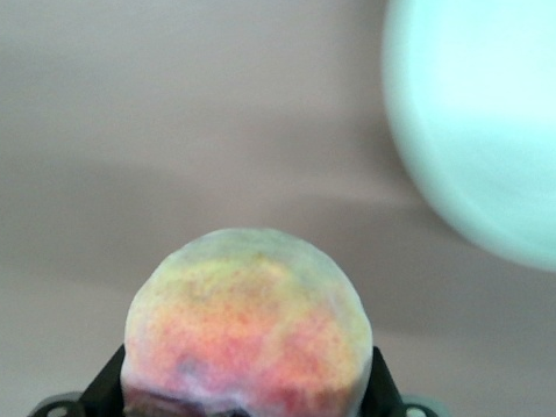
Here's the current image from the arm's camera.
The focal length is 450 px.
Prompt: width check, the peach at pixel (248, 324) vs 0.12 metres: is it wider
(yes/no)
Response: No.

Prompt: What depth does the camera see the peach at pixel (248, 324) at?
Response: ~11 centimetres.

